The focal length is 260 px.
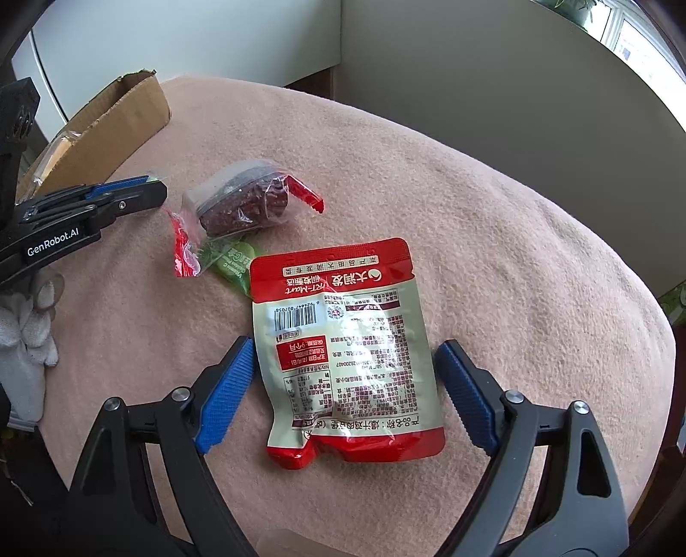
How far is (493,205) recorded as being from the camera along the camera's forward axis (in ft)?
0.491

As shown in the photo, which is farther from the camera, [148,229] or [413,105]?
[413,105]

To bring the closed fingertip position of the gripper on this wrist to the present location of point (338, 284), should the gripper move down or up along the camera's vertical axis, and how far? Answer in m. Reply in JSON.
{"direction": "up", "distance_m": 0.030}

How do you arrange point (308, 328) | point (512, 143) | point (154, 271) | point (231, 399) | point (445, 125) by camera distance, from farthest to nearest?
1. point (445, 125)
2. point (512, 143)
3. point (154, 271)
4. point (308, 328)
5. point (231, 399)

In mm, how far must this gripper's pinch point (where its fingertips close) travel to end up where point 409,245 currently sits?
60

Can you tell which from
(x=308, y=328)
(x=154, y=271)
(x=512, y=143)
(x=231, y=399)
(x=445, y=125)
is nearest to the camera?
(x=231, y=399)

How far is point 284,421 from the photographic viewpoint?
0.096 meters

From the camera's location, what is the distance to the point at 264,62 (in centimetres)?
38.5

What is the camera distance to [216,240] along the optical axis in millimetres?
122

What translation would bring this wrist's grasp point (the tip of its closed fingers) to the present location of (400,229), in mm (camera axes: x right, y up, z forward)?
(30, 59, 12)

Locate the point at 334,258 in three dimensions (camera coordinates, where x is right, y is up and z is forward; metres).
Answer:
(-0.005, 0.006, 0.120)

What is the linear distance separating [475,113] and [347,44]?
1.198 feet

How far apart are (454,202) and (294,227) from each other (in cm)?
9.8

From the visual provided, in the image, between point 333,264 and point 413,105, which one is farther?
point 413,105

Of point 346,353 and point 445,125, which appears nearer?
point 346,353

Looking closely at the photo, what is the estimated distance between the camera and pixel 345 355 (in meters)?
0.101

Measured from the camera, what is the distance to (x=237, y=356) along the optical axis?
9.5 cm

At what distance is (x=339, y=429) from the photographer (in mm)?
90

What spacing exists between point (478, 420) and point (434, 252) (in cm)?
8.9

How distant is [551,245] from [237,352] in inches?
7.64

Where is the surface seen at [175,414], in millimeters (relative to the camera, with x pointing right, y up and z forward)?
(-53, -45, 60)

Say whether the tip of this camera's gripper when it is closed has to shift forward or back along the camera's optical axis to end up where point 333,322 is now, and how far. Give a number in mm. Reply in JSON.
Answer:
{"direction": "back", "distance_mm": 23}

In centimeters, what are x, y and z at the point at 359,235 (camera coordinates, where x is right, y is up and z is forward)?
(0.8, 1.9, 14.0)

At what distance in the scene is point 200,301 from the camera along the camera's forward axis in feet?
0.403

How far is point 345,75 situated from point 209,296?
0.707m

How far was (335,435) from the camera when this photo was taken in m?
0.089

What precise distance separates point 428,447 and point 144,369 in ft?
0.480
